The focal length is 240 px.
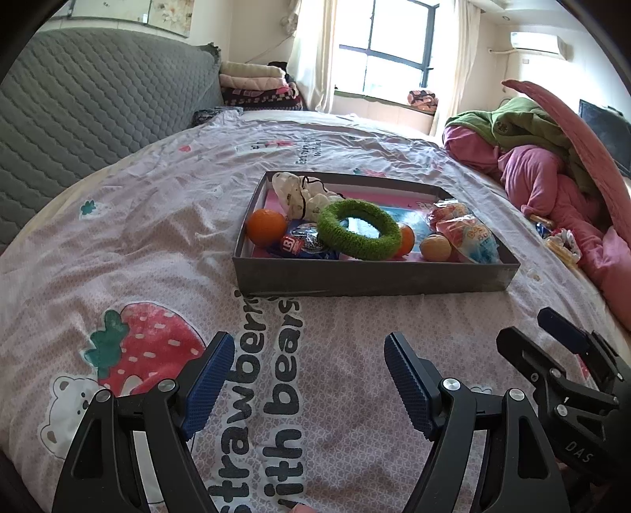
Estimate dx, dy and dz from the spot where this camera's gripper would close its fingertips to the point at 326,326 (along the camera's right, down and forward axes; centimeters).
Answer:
(1.1, 0.5, 4.0)

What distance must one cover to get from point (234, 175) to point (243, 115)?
1.165m

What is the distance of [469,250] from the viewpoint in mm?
210

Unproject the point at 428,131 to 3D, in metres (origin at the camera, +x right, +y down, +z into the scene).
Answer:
(1.484, -1.760, 2.458)

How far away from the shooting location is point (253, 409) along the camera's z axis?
123 mm

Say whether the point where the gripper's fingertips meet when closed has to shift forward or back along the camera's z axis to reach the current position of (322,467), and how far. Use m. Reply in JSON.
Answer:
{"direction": "back", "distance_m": 0.030}

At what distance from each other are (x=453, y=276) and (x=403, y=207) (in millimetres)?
181

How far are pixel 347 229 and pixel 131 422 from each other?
18.5 centimetres

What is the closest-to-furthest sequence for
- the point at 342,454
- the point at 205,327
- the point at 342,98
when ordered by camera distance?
the point at 342,454, the point at 205,327, the point at 342,98

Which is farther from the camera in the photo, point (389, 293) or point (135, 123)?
point (135, 123)

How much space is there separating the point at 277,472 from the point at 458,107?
3366 mm

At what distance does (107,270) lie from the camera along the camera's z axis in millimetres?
189

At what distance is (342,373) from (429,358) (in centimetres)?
6.6

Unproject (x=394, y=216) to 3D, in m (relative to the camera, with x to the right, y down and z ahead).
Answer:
(0.116, -0.075, 0.319)

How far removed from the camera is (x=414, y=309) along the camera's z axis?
190 millimetres

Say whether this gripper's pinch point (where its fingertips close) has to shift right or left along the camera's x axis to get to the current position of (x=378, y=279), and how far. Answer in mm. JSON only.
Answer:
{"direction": "right", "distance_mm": 55}

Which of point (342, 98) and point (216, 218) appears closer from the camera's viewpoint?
point (216, 218)

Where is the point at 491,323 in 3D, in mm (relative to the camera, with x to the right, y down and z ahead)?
(167, 49, 178)

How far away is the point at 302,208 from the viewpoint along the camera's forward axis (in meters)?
0.236

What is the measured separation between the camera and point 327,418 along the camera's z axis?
0.125 meters

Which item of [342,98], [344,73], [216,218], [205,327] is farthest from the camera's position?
[344,73]

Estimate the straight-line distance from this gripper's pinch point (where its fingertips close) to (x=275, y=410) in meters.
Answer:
0.052

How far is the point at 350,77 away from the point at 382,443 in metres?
3.695

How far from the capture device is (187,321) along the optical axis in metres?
0.154

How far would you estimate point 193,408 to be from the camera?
6.5 cm

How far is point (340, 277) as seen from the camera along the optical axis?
0.190 m
